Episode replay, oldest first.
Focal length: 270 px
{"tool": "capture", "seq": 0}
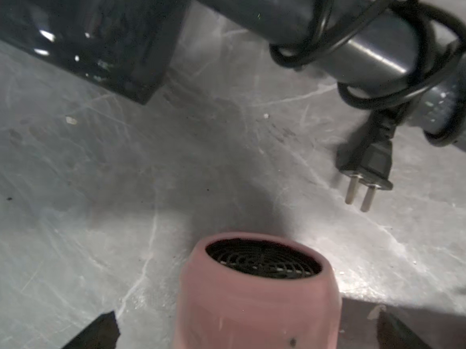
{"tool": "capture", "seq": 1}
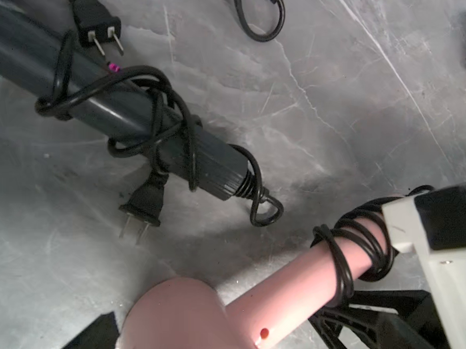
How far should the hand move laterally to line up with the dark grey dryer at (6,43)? Left by 11.6cm
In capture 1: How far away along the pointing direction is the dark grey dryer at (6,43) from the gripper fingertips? 7.7cm
